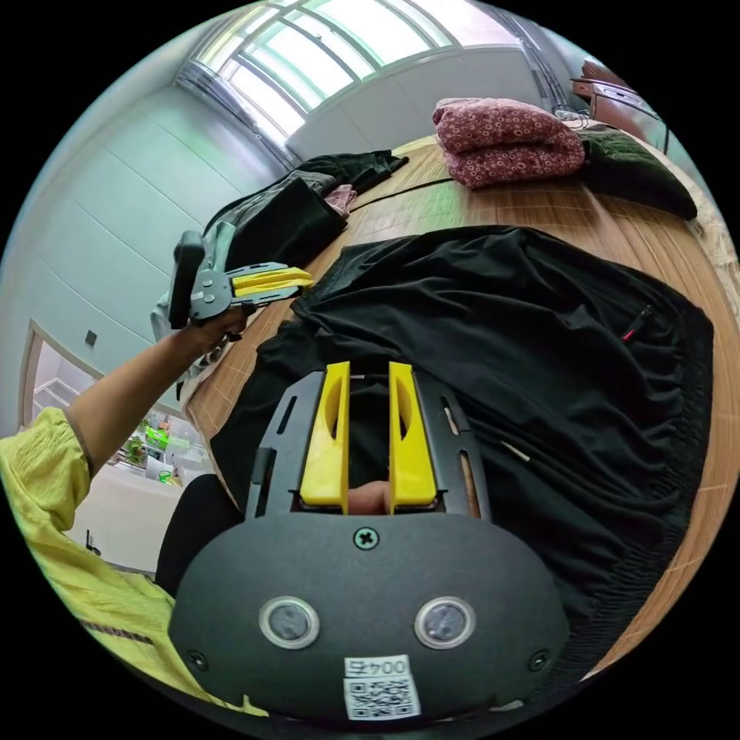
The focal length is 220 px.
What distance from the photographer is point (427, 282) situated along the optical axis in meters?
0.302

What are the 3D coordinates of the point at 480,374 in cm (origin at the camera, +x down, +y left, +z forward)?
(0.0, -12.2, 21.4)

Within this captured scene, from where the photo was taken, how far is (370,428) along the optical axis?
25.7cm

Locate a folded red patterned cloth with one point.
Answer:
(504, 142)

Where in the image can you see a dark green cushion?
(632,169)

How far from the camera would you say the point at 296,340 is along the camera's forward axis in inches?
17.40

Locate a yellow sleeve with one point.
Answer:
[62, 462]

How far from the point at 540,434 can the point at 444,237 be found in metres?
0.331

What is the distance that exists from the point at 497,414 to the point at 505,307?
13.0 centimetres

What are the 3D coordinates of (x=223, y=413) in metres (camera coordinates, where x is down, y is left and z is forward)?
(0.112, 0.412, 0.532)

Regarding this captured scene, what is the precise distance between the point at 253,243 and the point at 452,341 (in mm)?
856

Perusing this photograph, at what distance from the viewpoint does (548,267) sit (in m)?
0.196

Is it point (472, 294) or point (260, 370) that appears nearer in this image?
point (472, 294)

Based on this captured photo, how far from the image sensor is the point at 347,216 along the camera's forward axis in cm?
69.9

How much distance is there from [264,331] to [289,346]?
24.2 centimetres

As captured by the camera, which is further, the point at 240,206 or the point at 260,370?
the point at 240,206

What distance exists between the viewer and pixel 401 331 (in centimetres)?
29.8

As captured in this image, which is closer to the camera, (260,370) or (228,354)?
(260,370)

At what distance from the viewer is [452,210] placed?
1.297ft

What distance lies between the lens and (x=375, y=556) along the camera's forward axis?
0.134 feet
